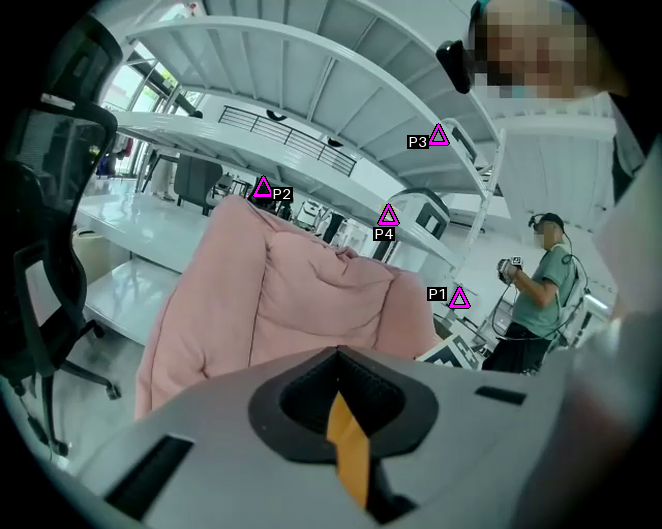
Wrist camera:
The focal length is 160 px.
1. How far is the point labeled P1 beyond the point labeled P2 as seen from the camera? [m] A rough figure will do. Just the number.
1.2
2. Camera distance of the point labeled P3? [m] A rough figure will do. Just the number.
0.4
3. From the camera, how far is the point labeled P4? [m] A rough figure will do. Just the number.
0.5
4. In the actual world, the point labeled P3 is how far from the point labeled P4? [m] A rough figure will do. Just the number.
0.4
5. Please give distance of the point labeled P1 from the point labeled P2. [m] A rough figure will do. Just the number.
4.9
